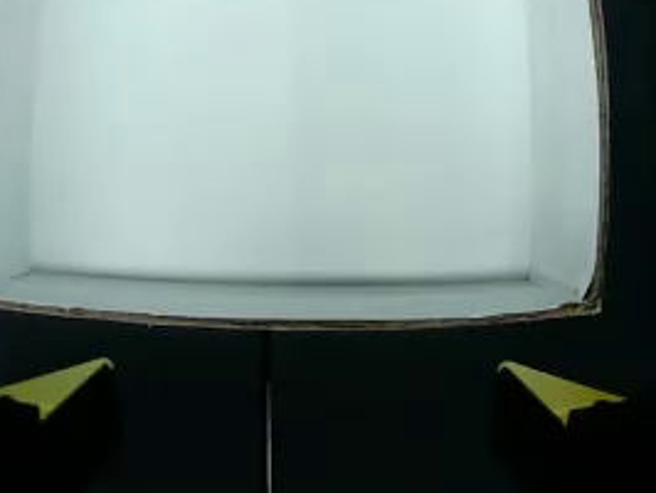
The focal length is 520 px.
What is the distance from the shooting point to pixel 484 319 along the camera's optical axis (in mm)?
258

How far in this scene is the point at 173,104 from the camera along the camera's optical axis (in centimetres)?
33.8

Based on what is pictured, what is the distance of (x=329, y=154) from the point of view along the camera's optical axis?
1.141ft

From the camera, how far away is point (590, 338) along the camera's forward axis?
37.7 cm

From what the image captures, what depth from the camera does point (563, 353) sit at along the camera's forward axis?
37.7 cm

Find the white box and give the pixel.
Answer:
[274,299]

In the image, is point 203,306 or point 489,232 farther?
point 489,232

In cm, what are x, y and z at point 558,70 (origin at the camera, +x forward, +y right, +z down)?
(30.0, 15.2, -11.0)

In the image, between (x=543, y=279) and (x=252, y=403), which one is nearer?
(x=543, y=279)

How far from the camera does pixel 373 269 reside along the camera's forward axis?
0.359 metres

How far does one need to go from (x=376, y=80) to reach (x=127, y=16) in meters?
0.186

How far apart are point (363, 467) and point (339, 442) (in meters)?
0.031

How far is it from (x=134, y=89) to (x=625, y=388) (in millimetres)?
460

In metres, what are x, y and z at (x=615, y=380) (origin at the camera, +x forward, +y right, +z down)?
(0.383, 0.243, 0.119)

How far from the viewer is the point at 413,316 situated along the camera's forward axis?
0.848 feet

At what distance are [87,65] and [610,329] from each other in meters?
0.453

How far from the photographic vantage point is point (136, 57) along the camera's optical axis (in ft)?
1.089

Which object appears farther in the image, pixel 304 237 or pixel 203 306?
pixel 304 237
